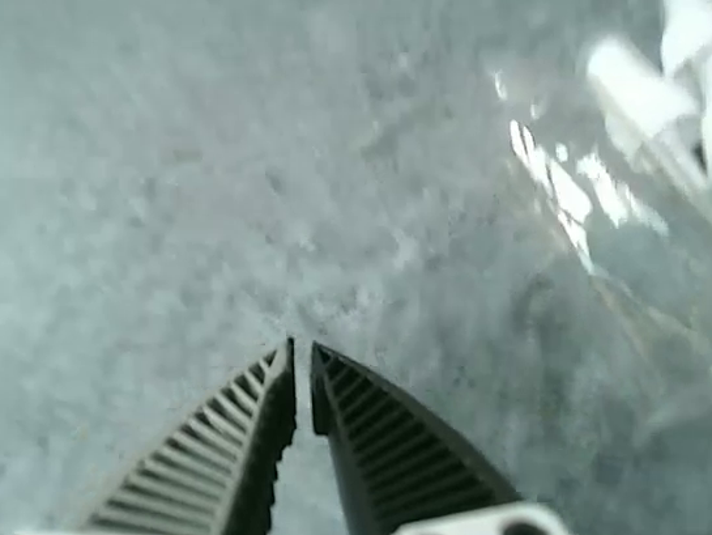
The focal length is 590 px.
the spot at pixel 574,372 distance from viewpoint = 6.2 inches.
point-to-point distance the spot at pixel 674,407–the spot at pixel 281,274 = 4.7 inches.
measured depth of the spot at pixel 663,374 = 6.0 inches.
est. distance the spot at pixel 409,482 to the spot at pixel 663,374 = 3.7 inches.
